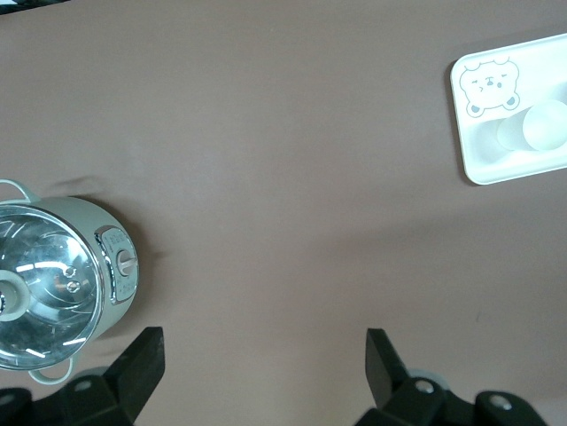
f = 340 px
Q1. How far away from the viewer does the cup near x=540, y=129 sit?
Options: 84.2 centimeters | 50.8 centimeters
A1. 50.8 centimeters

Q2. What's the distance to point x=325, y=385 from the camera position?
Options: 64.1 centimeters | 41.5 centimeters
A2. 64.1 centimeters

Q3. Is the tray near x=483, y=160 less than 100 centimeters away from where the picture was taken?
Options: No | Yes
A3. Yes

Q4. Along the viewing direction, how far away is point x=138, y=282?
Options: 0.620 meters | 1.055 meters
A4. 0.620 meters

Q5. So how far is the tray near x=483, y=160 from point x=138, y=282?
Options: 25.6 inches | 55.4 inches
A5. 25.6 inches

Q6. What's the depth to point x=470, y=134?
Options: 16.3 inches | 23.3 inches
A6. 23.3 inches

